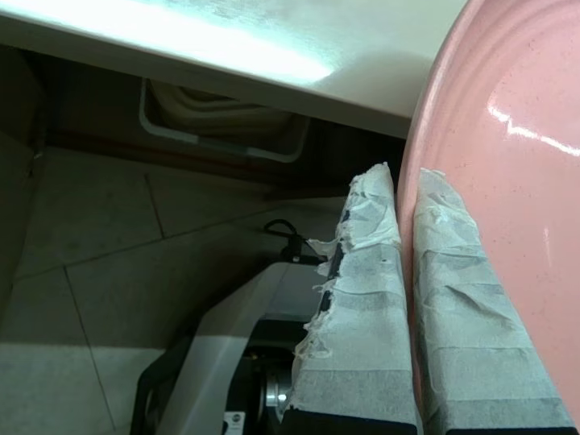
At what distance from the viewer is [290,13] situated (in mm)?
204

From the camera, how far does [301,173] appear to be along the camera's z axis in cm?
99.5

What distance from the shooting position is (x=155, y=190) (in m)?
1.074

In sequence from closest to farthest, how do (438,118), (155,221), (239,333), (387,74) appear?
(438,118) → (387,74) → (239,333) → (155,221)

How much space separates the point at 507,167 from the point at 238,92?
115 millimetres

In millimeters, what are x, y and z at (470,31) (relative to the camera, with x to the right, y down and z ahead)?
(46, -47, 128)

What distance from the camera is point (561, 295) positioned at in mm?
154

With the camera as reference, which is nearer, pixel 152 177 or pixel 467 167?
pixel 467 167

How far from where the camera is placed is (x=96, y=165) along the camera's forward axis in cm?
103.3

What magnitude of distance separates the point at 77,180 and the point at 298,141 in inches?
17.50

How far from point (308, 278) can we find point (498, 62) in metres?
0.783

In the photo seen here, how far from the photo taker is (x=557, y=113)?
0.152 meters

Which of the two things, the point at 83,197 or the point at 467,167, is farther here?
the point at 83,197

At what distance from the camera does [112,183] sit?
1.047 meters

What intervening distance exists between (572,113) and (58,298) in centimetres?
103.2

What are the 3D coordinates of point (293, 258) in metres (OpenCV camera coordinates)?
(0.009, 0.073, 0.926)

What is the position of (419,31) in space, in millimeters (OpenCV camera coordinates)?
(56, -81, 222)

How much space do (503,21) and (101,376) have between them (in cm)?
106.8

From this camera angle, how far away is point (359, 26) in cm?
21.3

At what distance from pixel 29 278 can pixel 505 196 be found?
1019 millimetres

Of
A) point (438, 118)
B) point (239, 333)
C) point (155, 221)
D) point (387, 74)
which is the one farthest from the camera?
point (155, 221)

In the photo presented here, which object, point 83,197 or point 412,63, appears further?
point 83,197

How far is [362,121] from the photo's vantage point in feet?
0.754
